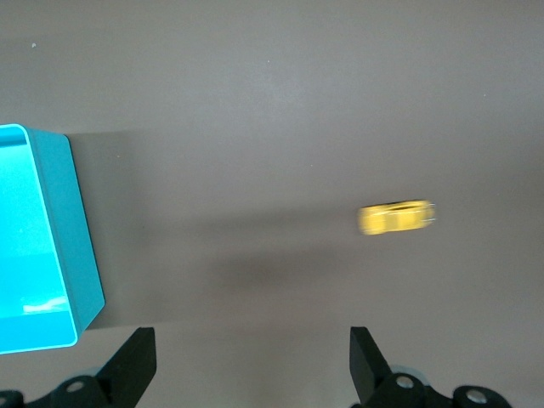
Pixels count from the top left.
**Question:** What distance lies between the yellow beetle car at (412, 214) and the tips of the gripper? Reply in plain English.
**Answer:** Distance from the claw tips to the yellow beetle car at (412, 214) is estimated at 45 cm.

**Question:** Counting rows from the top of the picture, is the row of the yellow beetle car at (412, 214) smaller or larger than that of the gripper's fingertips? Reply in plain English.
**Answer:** The row number is smaller for the yellow beetle car at (412, 214).

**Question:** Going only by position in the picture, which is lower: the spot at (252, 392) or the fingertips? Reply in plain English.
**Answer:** In the picture, the spot at (252, 392) appears lower than the fingertips.

